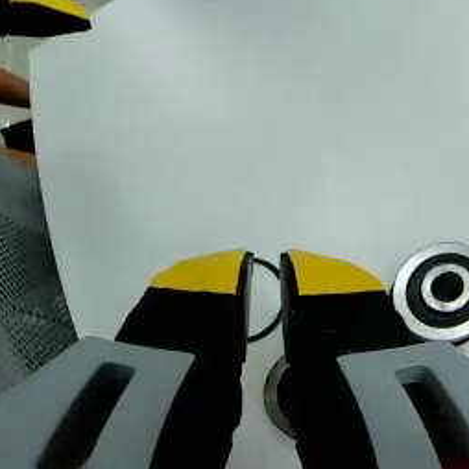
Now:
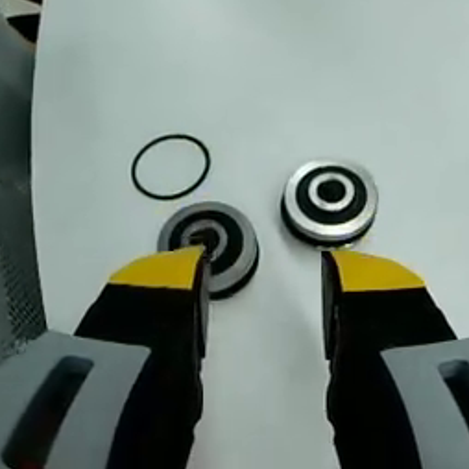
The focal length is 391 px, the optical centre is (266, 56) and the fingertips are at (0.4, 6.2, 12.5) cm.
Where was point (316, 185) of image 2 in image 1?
[430, 281]
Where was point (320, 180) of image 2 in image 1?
[434, 274]
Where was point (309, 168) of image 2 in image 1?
[418, 261]
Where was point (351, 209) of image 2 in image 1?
out of view
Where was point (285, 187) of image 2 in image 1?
[392, 283]
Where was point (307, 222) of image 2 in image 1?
[420, 325]
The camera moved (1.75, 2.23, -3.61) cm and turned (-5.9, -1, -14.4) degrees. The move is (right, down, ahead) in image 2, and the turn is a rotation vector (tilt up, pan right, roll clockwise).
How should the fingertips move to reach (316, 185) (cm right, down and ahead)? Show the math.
In image 1: (430, 281)
Lens distortion: too large to triangulate
Estimated depth ≈ 16.4 cm
Right of the camera ≈ 2.2 cm
Down from the camera ≈ 5.7 cm
From the fingertips = (right, down, depth) − fingertips = (2.2, 5.7, 16.4) − (0.4, 6.2, 12.5) = (1.8, -0.5, 3.9) cm
Between the fingers? no
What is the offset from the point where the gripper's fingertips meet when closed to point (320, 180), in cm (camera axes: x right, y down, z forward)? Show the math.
In image 1: (434, 274)
Lens distortion: too large to triangulate
Estimated depth ≈ 16.6 cm
Right of the camera ≈ 2.4 cm
Down from the camera ≈ 5.5 cm
From the fingertips = (right, down, depth) − fingertips = (2.4, 5.5, 16.6) − (0.4, 6.2, 12.5) = (2.0, -0.7, 4.1) cm
Between the fingers? no
